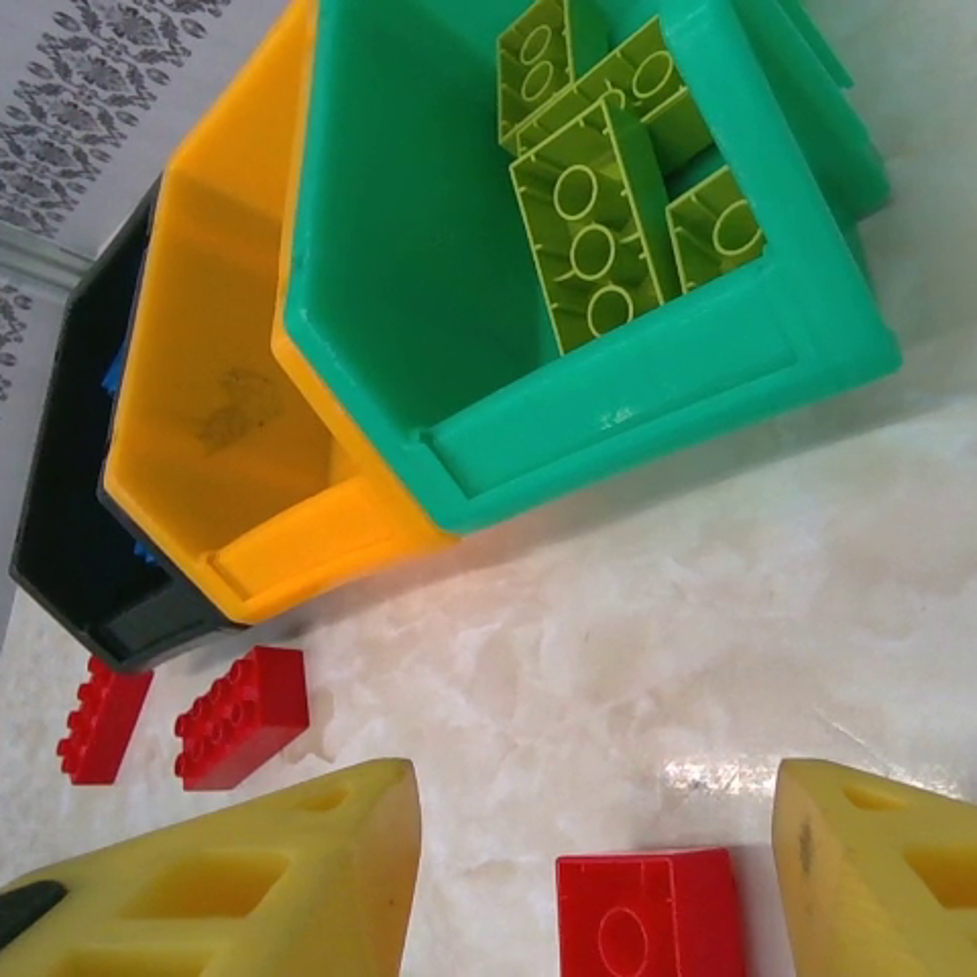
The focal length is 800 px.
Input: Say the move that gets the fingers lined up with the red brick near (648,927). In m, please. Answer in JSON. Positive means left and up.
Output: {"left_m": -0.010, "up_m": -0.066}
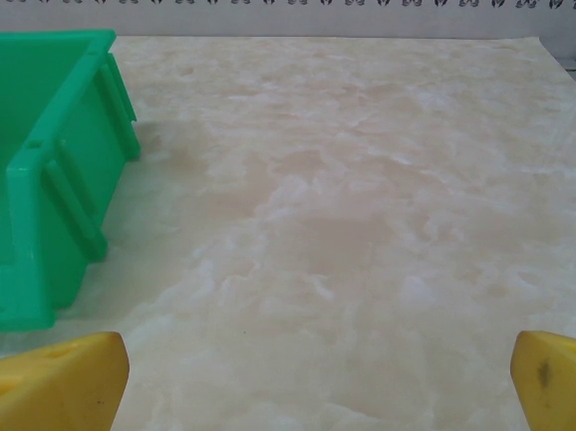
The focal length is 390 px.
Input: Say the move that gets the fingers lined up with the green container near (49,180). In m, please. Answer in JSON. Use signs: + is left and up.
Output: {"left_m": 0.115, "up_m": 0.010}
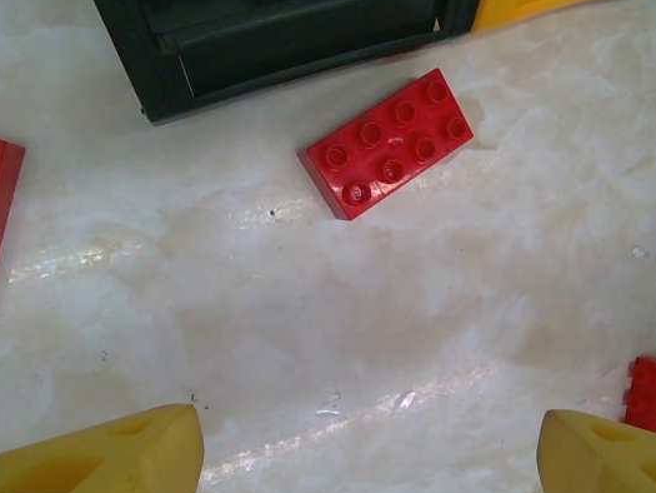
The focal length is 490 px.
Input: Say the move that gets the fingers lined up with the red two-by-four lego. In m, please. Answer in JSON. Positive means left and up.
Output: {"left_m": -0.007, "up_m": 0.026}
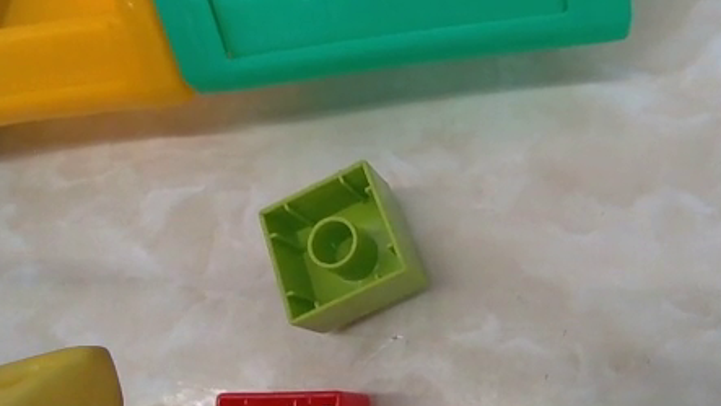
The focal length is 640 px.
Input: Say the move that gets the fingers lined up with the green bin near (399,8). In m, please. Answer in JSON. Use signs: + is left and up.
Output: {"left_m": 0.008, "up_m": 0.031}
